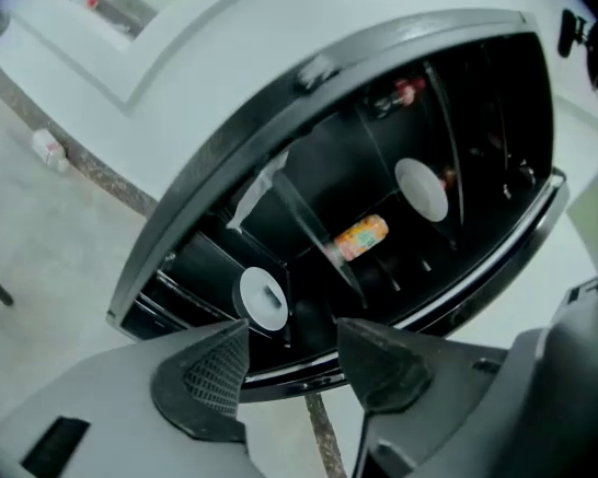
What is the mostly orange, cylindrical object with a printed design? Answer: A can
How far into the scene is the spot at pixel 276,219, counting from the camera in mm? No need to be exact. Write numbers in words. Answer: four hundred forty-six millimetres
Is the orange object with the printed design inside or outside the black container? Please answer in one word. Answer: Inside
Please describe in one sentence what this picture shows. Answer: A wide-angle view from above a two-fingered gripper shows a black, compartmented container holding several items, including white round dishes and an orange can, against a pale background.
